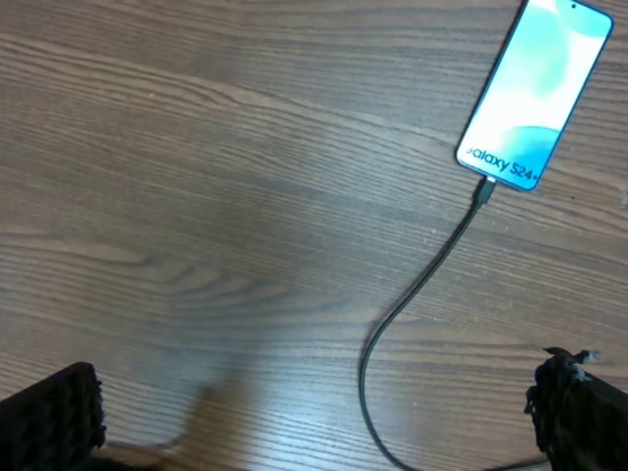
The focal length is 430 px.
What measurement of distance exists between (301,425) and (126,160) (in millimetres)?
290

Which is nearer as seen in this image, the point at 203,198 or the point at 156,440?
the point at 203,198

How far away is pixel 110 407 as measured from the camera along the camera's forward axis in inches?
15.47

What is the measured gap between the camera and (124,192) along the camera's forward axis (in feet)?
1.218

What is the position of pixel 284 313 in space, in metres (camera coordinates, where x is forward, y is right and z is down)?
(0.385, -0.027, 0.071)

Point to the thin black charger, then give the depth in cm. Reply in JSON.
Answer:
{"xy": [424, 272], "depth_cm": 38.3}

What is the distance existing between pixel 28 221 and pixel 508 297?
43.8cm

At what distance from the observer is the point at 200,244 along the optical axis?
377 millimetres

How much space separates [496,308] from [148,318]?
0.317 m

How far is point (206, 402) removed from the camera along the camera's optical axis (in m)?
0.394

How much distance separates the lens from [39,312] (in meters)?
0.382

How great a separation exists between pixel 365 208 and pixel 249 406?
212 mm

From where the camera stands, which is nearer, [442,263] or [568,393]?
[568,393]

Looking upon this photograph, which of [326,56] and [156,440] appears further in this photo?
[156,440]

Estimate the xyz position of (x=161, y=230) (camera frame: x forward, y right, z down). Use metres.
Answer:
(0.375, -0.136, -0.004)

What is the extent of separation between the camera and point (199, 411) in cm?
39.4

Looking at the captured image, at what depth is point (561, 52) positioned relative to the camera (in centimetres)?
35.5

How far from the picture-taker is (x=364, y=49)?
0.361 m
